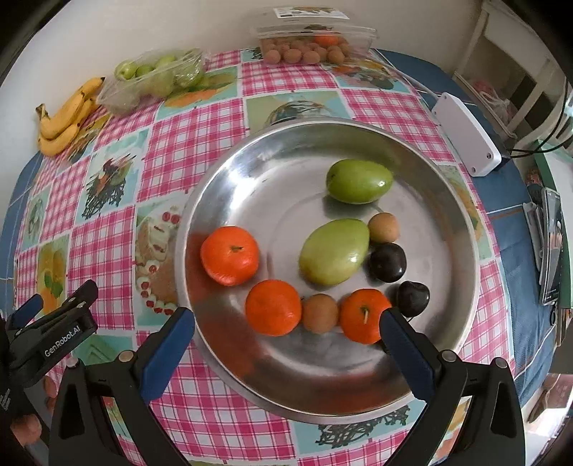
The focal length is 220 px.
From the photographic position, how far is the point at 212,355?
0.373 feet

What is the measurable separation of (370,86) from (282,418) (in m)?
0.373

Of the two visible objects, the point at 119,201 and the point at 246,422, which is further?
the point at 119,201

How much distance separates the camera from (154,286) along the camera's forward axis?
0.158 meters

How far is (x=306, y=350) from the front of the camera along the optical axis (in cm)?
14.2

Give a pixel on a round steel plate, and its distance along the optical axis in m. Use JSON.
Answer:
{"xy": [250, 157], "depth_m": 0.163}

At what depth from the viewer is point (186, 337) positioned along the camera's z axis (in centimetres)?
9.2

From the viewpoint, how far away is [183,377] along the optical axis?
136 mm

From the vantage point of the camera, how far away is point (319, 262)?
0.429 ft

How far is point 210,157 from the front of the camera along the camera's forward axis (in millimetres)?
193

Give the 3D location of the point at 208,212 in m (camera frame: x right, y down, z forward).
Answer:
(-0.056, -0.025, 0.151)

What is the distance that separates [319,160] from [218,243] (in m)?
0.114

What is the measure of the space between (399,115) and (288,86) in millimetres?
141

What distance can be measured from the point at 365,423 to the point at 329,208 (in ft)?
0.582

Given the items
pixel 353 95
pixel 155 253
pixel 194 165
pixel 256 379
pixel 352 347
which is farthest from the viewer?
pixel 353 95

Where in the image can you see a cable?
[420, 85]

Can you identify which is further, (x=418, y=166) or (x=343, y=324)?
(x=418, y=166)

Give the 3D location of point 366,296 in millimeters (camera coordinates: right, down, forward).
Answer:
(50, 31, 128)

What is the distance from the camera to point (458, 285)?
0.133 metres
